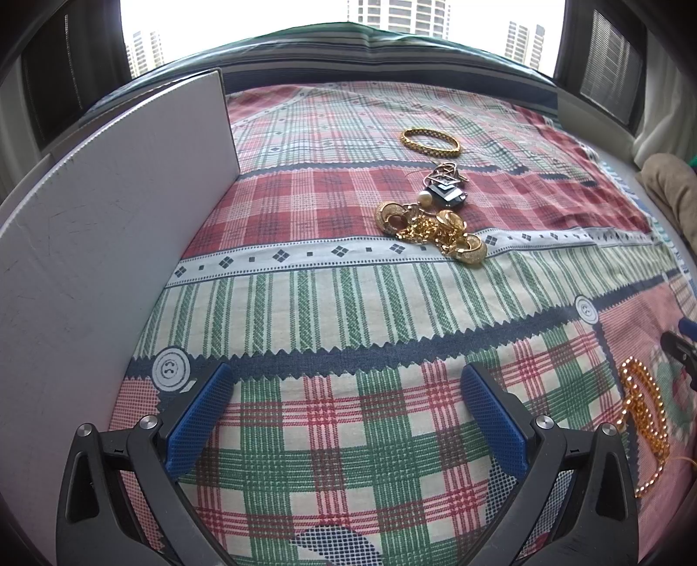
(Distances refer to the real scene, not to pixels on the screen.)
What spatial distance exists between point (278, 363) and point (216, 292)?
5.3 cm

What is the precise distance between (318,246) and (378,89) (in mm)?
385

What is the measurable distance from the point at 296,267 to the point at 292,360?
51 millimetres

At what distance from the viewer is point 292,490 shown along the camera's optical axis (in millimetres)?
77

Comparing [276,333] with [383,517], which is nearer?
[383,517]

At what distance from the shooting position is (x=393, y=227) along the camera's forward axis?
0.153m

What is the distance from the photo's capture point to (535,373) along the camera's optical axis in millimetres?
102

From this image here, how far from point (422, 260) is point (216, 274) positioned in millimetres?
114

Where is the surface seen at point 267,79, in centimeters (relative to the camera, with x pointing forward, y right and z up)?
(36.1, -14.3, 37.8)

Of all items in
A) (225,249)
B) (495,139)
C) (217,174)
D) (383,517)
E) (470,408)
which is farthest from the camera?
(495,139)

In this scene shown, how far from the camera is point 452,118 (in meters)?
0.291

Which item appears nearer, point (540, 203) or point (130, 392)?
point (130, 392)

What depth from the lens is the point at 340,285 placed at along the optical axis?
0.132 metres

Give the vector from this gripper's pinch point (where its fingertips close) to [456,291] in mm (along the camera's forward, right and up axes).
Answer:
(1, 57, 33)

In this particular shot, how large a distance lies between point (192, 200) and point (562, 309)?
239mm

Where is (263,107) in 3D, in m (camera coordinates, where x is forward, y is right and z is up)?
(0.326, -0.125, 0.274)

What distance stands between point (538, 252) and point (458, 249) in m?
0.067

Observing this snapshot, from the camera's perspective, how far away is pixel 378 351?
0.369 ft

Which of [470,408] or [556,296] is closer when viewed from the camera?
[470,408]

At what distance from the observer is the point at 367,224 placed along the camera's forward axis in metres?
0.161

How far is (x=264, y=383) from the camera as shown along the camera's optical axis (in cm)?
10.2

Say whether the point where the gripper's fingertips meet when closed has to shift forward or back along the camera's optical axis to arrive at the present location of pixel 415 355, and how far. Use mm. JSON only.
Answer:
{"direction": "back", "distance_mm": 19}

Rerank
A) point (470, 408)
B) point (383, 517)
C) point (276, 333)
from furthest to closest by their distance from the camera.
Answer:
point (276, 333), point (470, 408), point (383, 517)

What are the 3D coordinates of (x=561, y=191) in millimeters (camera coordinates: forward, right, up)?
(204, 229, 103)

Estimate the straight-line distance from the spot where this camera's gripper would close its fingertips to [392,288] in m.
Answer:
0.042

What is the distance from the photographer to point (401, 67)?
0.372 metres

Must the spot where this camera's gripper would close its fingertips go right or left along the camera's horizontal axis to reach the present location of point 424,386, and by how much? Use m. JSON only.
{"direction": "right", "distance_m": 0.033}
